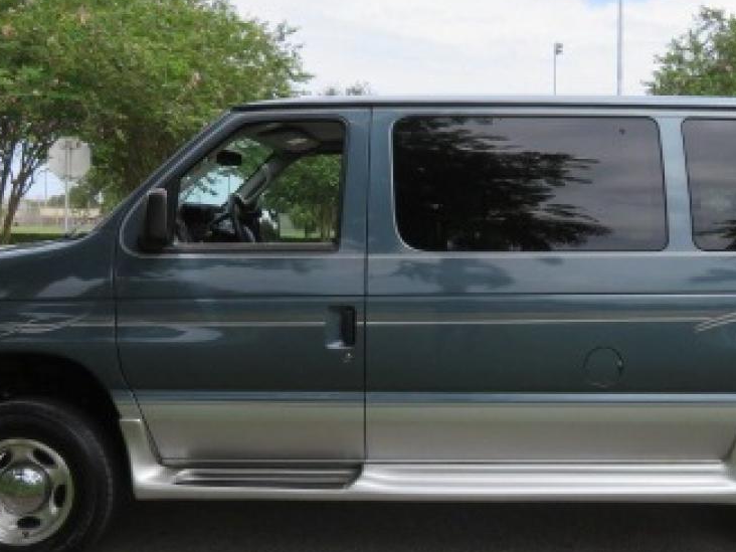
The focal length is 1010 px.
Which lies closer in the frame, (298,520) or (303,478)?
(303,478)

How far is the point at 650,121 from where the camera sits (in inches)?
177

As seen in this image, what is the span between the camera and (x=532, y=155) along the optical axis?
4.51m

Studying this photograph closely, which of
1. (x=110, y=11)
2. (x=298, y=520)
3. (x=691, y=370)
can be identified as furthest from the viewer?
(x=110, y=11)

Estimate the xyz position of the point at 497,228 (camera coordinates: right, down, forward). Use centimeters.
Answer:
(58, -21, 447)

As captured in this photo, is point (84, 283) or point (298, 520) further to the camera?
point (298, 520)

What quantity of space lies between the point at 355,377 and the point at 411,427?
334mm

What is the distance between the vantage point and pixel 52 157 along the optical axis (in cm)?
1507

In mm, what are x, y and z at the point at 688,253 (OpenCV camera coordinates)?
(1411, -96, 4335)

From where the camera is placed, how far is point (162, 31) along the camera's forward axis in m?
17.3

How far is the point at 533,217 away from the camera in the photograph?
4458mm

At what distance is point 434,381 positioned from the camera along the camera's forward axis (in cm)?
446

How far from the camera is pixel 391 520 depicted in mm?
5417

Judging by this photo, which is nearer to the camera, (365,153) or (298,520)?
(365,153)

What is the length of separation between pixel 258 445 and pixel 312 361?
463mm

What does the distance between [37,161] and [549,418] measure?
1387 cm

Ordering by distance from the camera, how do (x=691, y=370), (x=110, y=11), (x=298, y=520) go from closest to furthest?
1. (x=691, y=370)
2. (x=298, y=520)
3. (x=110, y=11)

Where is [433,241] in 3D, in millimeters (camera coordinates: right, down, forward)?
(294, -152, 4478)

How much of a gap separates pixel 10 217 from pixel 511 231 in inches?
531

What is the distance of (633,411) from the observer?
4364mm

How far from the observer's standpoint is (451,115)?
15.1 ft

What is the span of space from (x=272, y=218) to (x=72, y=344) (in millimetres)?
1094

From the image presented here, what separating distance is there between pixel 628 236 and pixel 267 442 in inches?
72.8
